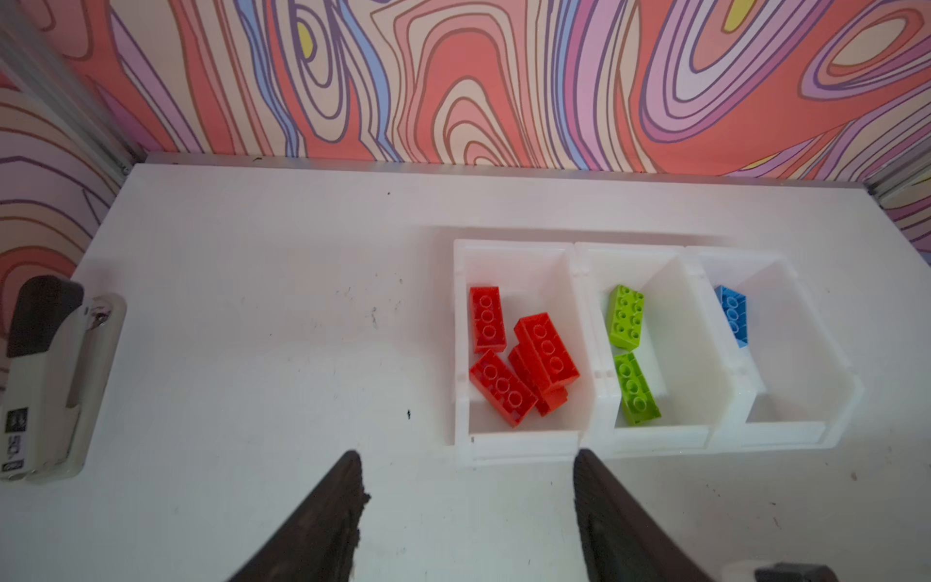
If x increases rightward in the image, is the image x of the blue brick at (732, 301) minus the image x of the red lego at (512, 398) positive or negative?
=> positive
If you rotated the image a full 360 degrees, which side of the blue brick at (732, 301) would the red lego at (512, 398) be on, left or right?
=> left
